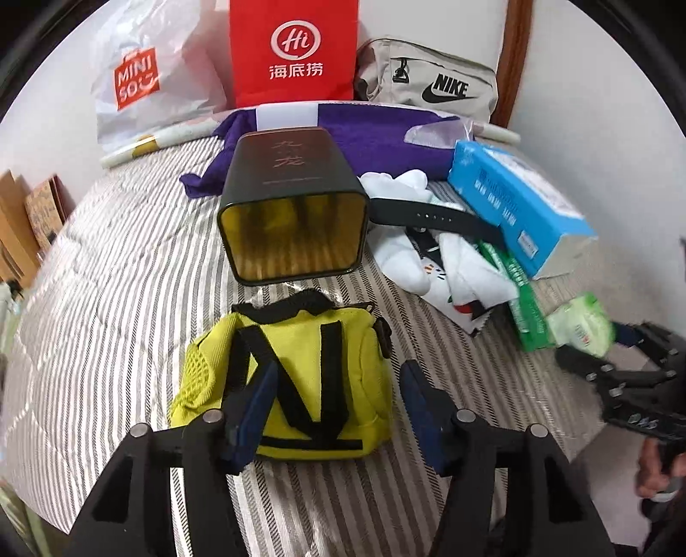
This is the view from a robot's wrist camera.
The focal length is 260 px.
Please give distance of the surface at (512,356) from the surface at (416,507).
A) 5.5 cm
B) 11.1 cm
B
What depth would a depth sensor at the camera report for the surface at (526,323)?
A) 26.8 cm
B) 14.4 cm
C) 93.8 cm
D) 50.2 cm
B
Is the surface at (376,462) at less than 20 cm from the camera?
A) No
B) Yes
B
